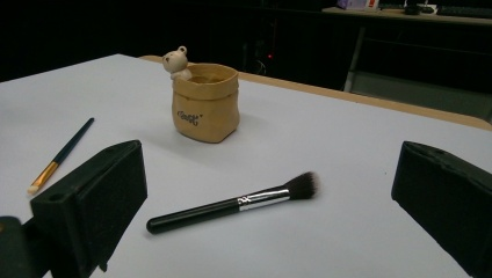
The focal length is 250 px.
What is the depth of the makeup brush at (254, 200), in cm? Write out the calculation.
Actual span ≈ 14.4 cm
Edge pixels: (150, 232), (317, 182)
Span in pixels = √((317 - 150)² + (232 - 182)²) = 174 px
Depth = focal length · actual span / span in pixels = 250 · 14.4 / 174 = 20.7 cm
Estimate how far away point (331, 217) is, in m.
0.21
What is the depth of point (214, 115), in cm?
28.6
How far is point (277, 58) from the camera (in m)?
2.02
